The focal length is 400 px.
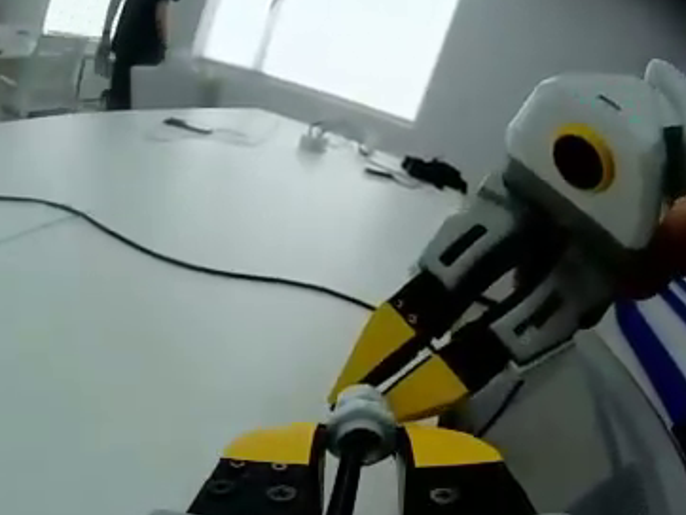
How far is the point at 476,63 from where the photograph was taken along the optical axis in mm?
2062

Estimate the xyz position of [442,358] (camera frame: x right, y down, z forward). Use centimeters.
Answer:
(3.9, 4.0, 15.2)

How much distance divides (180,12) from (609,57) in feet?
10.16

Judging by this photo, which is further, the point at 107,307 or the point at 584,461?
the point at 107,307

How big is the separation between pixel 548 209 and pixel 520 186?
1.7 centimetres

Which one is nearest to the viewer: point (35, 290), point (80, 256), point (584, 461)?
point (584, 461)

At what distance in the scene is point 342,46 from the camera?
7.698 ft

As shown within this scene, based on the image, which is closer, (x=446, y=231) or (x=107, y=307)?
(x=446, y=231)

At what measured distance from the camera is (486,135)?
7.159 feet

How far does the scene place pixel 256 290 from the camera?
0.52 metres

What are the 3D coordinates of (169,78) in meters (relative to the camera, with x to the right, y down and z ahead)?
(-0.814, -0.822, 1.608)

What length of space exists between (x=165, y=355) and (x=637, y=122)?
0.40 m

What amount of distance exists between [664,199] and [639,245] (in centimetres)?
2.1

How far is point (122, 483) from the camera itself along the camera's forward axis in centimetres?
22.3

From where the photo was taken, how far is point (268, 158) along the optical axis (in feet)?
3.83

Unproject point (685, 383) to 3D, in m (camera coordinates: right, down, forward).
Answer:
(1.424, 0.548, 1.164)

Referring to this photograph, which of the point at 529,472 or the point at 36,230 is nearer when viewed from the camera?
the point at 529,472

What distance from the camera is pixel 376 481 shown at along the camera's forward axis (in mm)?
303

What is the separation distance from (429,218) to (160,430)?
0.96 meters

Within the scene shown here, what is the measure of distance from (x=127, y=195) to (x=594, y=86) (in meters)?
0.71

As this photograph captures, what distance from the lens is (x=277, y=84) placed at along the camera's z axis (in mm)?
2547

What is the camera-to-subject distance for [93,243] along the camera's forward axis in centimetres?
47.7

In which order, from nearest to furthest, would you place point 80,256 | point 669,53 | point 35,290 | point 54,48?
point 35,290, point 80,256, point 669,53, point 54,48
